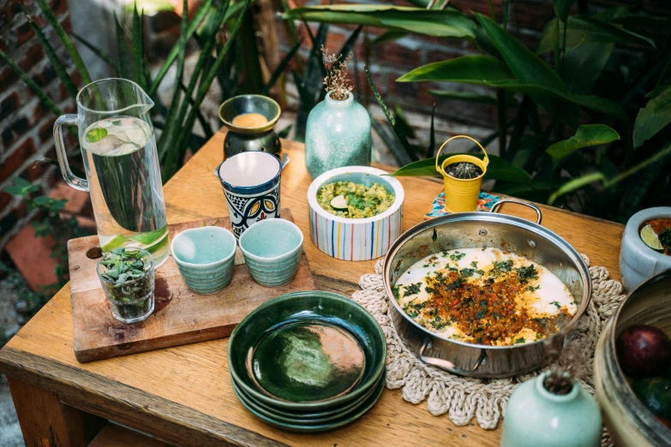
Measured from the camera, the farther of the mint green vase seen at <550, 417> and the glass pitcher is the glass pitcher.
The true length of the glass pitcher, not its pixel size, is 1 ft.
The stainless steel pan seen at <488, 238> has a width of 1 ft.
